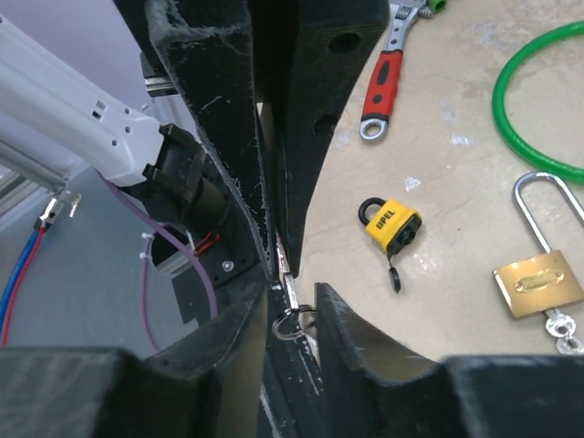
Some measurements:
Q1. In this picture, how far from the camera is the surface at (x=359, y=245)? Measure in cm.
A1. 42 cm

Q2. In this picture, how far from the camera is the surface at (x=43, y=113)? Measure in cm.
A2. 31 cm

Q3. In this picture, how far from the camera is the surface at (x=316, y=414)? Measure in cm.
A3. 37 cm

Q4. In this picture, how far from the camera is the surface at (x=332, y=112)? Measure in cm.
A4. 12 cm

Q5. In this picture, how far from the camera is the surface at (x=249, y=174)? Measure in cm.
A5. 13 cm

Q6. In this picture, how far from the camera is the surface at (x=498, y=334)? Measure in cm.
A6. 34 cm

